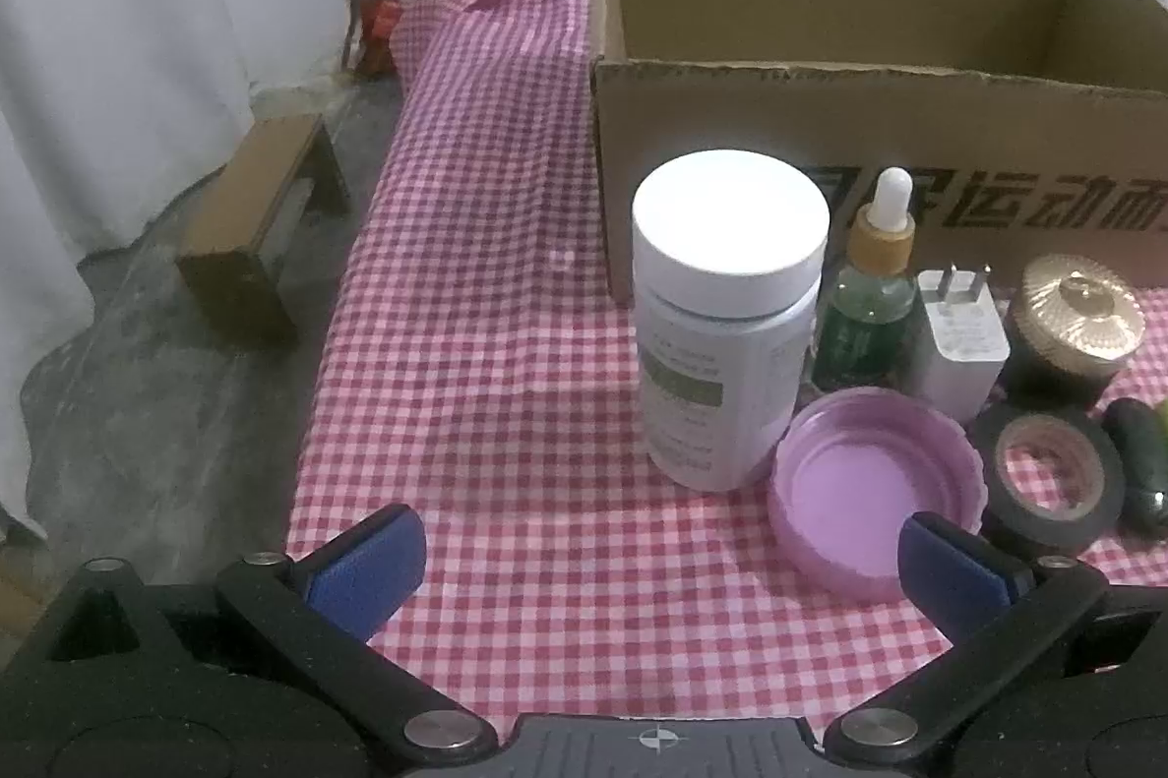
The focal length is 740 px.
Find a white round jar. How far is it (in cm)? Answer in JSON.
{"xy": [727, 228], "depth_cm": 18.1}
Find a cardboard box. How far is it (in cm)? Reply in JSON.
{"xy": [1044, 100], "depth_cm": 23.0}
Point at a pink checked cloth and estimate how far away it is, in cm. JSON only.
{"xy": [475, 392], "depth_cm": 27.8}
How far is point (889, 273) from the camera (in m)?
0.23
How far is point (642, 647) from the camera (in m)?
0.21
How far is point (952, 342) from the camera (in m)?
0.23
